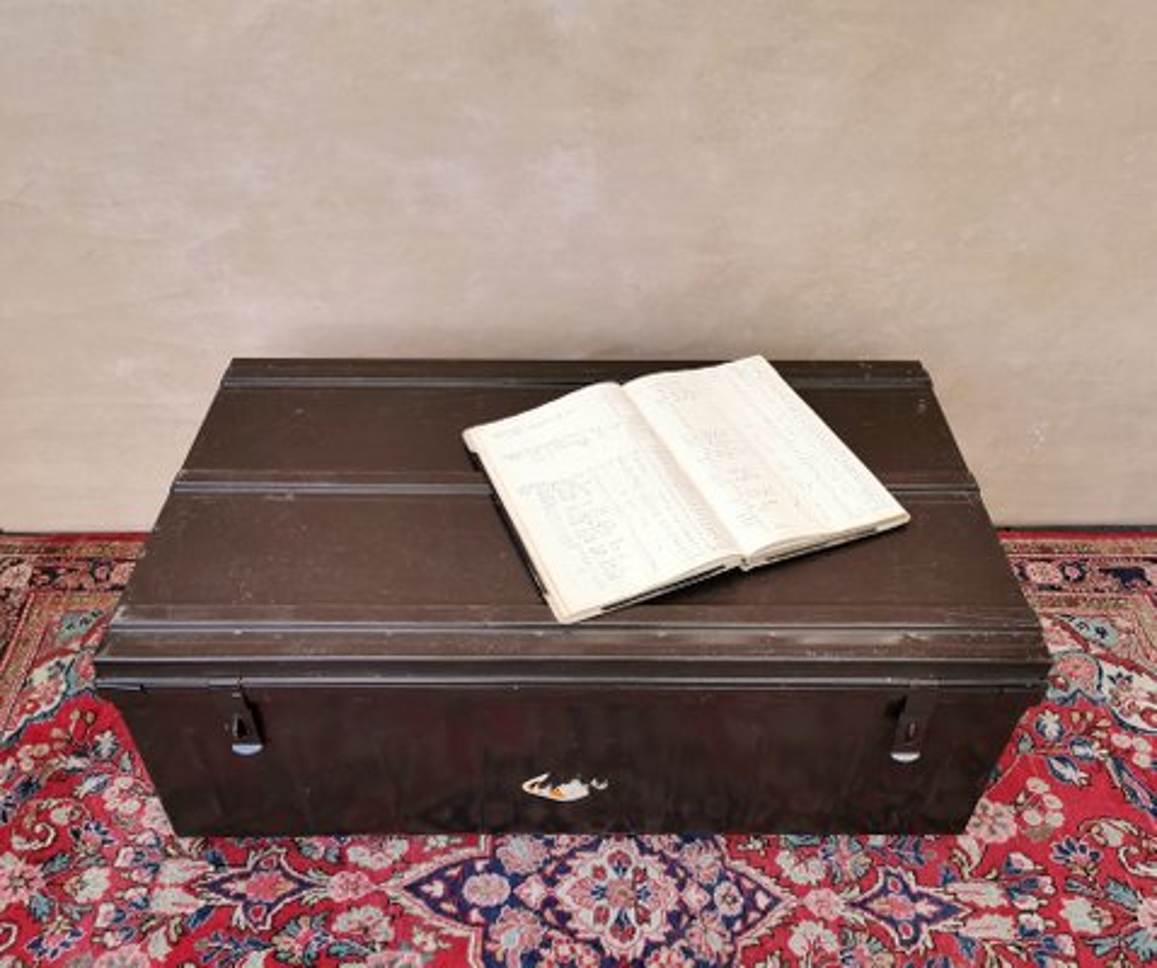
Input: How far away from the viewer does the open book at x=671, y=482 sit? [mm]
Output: 1358 millimetres.
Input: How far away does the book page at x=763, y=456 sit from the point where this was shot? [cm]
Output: 141.9 centimetres.
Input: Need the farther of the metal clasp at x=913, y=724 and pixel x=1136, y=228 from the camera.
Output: Pixel x=1136, y=228.
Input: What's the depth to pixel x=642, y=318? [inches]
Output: 62.1 inches.
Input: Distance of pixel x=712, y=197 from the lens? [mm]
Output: 1477 millimetres.
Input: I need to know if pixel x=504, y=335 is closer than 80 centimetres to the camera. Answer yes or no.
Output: No.
